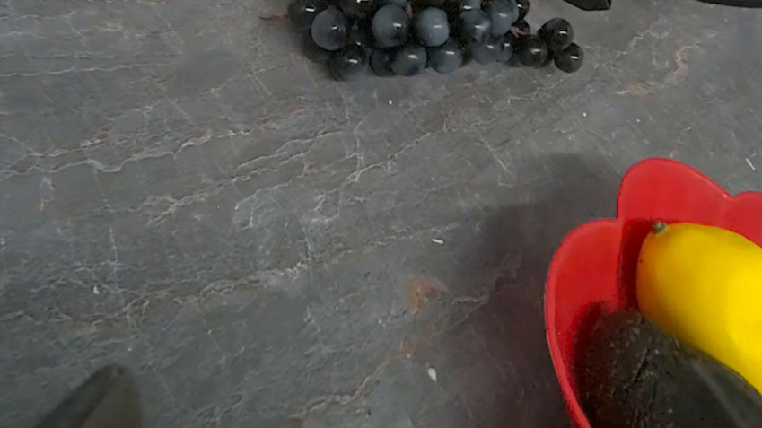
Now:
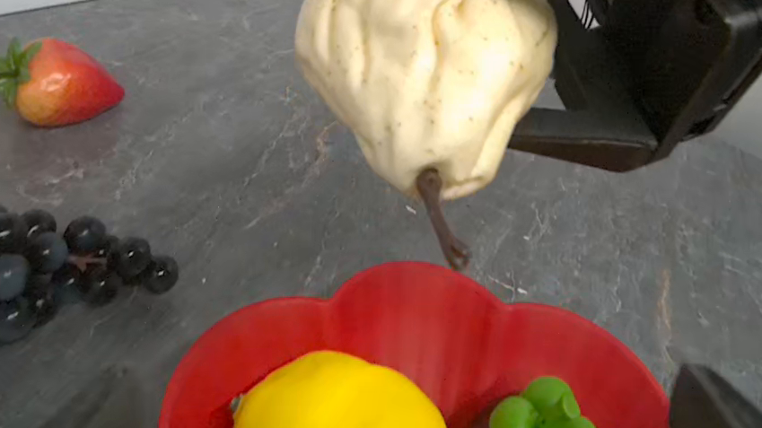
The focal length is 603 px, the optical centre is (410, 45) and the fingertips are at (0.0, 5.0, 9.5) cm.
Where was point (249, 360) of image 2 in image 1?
[671, 202]
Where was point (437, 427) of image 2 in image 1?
out of view
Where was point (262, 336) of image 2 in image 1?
[681, 192]
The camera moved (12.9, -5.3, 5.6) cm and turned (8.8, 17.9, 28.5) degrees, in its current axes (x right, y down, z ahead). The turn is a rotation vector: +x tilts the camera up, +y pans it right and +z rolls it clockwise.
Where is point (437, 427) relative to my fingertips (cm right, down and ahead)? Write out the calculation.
Same point in image 1: out of view, so can't triangulate
Depth ≈ 22.9 cm
Right of the camera ≈ 1.0 cm
Down from the camera ≈ 13.6 cm
From the fingertips = (right, down, depth) - fingertips = (1.0, 13.6, 22.9) - (0.0, 5.0, 9.5) = (1.0, 8.6, 13.4) cm
Would the fingertips close on that exact spot? no
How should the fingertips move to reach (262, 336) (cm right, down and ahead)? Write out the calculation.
Same point in image 1: (681, 192)
Lens distortion: small
Without the rotation = (681, 192) rotated by (-8.8, -17.9, -28.5) degrees = (543, 175)
Shift in x = 543 - 262 = 281 px
Pixels from centre = 543 - 410 = 133 px
Depth = (focal length * move right - pixels from centre * move ahead) / shift = (603 * 12.9 - 133 * 5.6) / 281 = (7778.7 - 744.8) / 281 = 7033.9 / 281 = 25.0 cm
Right of the camera ≈ -6.2 cm
Down from the camera ≈ 11.4 cm
From the fingertips = (right, down, depth) - fingertips = (-6.2, 11.4, 25.0) - (0.0, 5.0, 9.5) = (-6.2, 6.4, 15.5) cm
Would the fingertips close on that exact spot? no
